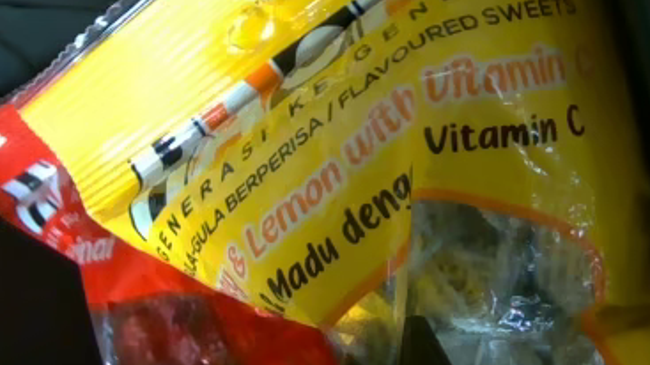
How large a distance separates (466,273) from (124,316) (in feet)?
0.32

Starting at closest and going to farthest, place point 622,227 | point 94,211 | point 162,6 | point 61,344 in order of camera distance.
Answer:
point 622,227, point 162,6, point 94,211, point 61,344

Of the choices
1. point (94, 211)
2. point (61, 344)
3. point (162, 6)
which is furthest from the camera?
point (61, 344)

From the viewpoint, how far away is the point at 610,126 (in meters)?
0.10

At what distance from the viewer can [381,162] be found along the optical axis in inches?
4.21

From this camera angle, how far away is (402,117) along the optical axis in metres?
0.10

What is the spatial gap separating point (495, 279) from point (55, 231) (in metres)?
0.12

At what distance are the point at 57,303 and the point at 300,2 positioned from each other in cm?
11.8

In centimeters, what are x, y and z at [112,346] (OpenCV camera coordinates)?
(-5.5, 4.3, 15.9)

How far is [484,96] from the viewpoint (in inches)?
3.99

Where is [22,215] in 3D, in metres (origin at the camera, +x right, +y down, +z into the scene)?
(-0.080, 0.008, 0.163)

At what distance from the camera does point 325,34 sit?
117mm

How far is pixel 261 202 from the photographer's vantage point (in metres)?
0.12

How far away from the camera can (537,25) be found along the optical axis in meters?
0.10

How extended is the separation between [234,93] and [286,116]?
1.4 cm

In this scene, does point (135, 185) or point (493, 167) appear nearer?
point (493, 167)

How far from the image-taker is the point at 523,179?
0.10 metres

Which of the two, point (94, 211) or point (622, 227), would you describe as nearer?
point (622, 227)

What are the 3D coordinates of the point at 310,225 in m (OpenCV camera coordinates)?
(-0.002, 0.008, 0.113)

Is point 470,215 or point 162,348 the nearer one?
point 470,215

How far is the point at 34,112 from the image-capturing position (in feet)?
0.46

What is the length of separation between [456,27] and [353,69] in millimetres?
21
